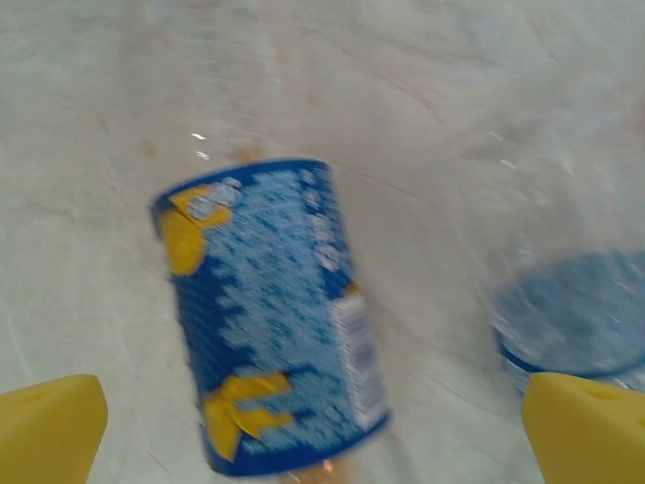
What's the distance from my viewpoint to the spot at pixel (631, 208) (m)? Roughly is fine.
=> 0.18 m
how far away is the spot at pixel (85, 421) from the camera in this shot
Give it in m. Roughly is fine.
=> 0.09 m
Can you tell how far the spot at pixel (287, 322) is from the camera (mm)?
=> 104 mm
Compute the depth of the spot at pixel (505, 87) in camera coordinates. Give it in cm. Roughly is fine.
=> 18 cm
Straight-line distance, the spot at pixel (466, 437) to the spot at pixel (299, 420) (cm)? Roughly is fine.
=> 9 cm
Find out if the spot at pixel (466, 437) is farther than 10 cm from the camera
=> yes
